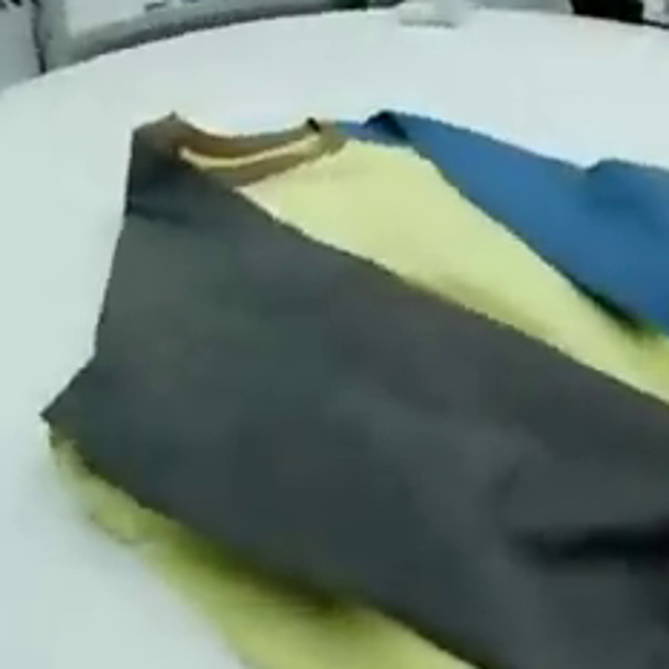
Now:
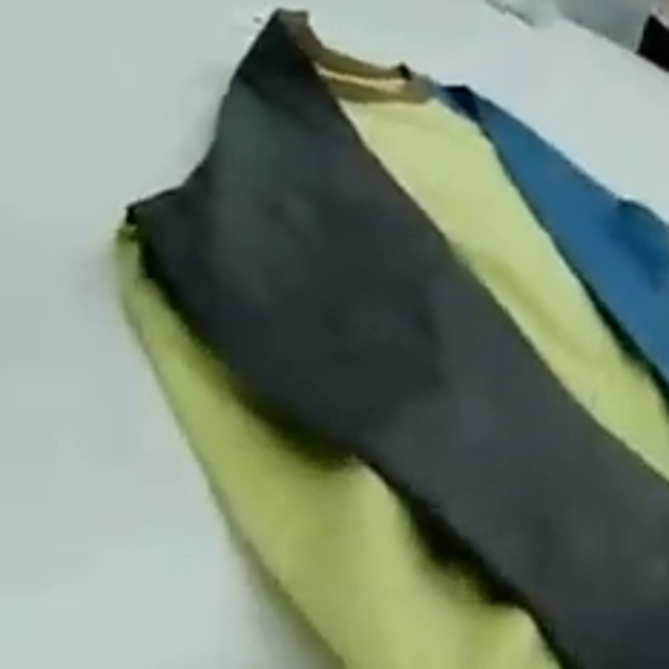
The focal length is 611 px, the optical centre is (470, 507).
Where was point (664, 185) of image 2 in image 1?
[639, 131]
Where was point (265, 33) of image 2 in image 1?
[135, 156]
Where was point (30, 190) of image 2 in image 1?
out of view
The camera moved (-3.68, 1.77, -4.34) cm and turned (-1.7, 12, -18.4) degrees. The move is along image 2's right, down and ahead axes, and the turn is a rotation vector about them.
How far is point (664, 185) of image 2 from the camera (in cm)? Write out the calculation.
Match in image 1: (639, 131)
Lens distortion: too large to triangulate
Depth ~ 52.8 cm
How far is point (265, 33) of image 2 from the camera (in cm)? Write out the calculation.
Match in image 1: (135, 156)
Lens distortion: too large to triangulate
Depth ~ 25.0 cm
